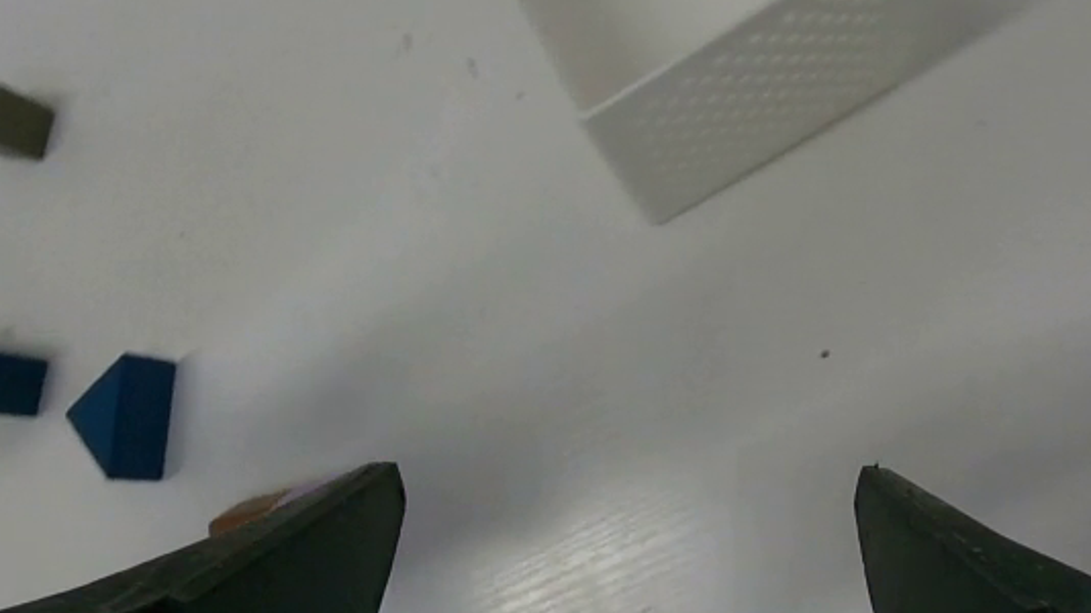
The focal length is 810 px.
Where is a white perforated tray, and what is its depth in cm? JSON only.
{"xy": [699, 84], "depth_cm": 24.8}
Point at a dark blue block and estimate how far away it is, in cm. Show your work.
Position in the image: (121, 415)
Opposite edges: (111, 476), (126, 355)
Apparent size = √((126 - 111)² + (476 - 355)²) = 122 px
Actual size ≈ 5.4 cm
Distance from the camera = focal length × actual size / apparent size = 810 × 5.4 / 122 = 35.9 cm
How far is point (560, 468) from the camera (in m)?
0.329
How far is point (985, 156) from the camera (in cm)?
30.8
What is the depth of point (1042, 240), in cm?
29.9
